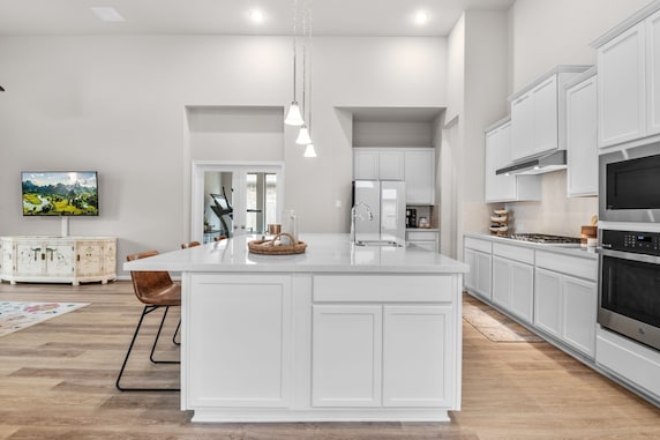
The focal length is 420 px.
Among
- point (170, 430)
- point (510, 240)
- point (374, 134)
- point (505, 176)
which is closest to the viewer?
point (170, 430)

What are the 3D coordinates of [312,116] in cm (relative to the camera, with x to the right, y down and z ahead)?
(-28, -163, 660)

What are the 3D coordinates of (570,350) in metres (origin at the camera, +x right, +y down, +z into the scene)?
(1.83, 0.99, 3.15)

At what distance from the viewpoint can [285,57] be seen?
6651mm

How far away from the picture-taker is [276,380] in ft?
6.94

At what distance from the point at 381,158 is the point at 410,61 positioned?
5.23 ft

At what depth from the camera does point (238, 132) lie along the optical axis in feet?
22.7

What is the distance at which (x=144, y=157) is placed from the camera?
22.1 feet

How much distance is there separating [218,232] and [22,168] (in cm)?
325

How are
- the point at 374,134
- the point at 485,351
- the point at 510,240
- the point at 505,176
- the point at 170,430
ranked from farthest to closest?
the point at 374,134 > the point at 505,176 > the point at 510,240 > the point at 485,351 > the point at 170,430

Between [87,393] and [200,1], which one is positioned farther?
[200,1]

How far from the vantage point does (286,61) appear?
6.65m

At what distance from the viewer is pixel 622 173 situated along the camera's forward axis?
2519 mm

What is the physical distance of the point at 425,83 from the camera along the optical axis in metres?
6.54

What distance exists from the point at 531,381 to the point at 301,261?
1753mm

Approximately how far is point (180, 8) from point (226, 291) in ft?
17.0

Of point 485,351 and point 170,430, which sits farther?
point 485,351

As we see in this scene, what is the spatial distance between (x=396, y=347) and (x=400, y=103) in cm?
516

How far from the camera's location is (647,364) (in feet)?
7.49

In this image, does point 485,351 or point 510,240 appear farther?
point 510,240

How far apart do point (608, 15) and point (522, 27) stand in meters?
1.76

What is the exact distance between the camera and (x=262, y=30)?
648 centimetres

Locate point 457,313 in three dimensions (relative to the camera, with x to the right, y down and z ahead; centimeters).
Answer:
(64, 47, 210)
